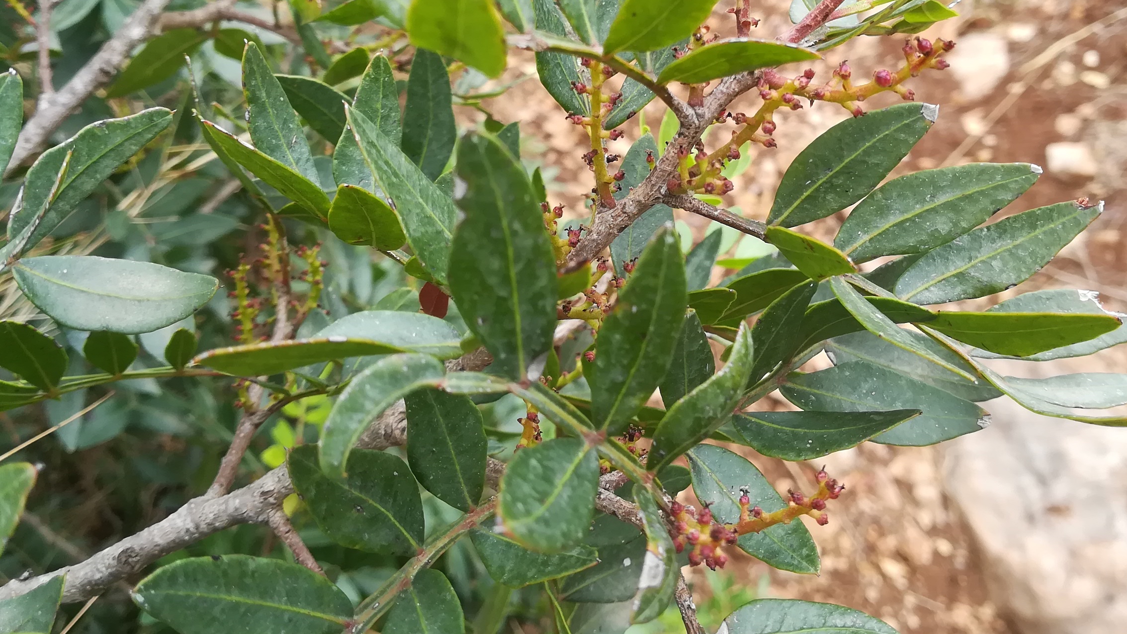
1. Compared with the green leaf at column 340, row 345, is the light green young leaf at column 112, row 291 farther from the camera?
yes
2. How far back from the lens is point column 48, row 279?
17.5 cm from the camera.
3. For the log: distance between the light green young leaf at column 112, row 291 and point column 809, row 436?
It comes to 12.2 cm.
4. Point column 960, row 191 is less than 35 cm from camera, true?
yes
